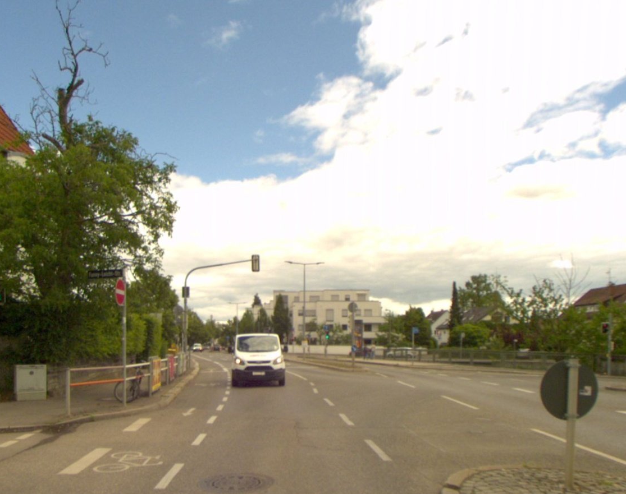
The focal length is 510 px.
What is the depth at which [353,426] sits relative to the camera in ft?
29.1

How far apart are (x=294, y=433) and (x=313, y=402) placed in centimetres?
428

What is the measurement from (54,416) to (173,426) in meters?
2.77

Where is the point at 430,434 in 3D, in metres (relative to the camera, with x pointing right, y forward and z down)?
(1.88, 8.24, 3.08)

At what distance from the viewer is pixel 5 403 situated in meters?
11.1

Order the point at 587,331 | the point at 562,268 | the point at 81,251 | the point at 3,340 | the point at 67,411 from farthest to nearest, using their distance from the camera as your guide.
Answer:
the point at 562,268, the point at 587,331, the point at 81,251, the point at 3,340, the point at 67,411

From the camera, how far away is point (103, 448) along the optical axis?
747cm

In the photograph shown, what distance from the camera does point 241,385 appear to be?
63.3ft

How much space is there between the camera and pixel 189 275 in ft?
91.9

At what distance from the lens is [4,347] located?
11605 mm

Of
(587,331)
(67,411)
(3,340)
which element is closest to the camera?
(67,411)

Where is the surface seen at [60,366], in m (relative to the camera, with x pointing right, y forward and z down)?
(-6.94, 12.88, 3.20)

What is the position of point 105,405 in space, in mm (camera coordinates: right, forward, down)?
(-5273, 11887, 3942)

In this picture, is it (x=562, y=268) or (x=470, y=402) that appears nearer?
(x=470, y=402)

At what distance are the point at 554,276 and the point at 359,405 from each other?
25.4 metres

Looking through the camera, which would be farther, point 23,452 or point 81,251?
point 81,251

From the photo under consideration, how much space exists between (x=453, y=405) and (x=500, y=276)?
25.3 m

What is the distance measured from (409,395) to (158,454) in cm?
892

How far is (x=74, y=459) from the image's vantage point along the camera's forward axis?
6.69 metres

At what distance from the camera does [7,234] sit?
11.7 metres

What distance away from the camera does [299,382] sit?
61.7 feet

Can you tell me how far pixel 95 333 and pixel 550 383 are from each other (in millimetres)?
13673

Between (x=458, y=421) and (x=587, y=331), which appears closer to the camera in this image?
(x=458, y=421)
